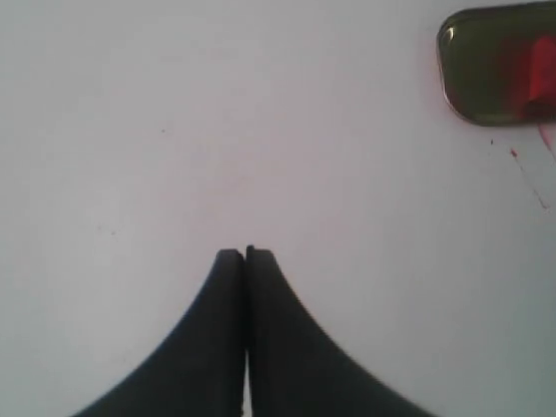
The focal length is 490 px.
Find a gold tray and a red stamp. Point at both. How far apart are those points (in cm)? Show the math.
Gold tray: at (484, 60), depth ~ 33.9 cm
Red stamp: at (544, 71), depth ~ 33.4 cm
Difference in the image plane ~ 3.9 cm
Depth difference = 33.9 - 33.4 = 0.5 cm
Total distance = sqrt(difference in the image plane**2 + depth difference**2) = sqrt(3.9**2 + 0.5**2) = 3.9 cm
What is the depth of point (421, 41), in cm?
34.7
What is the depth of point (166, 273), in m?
0.317
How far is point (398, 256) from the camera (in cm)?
30.9
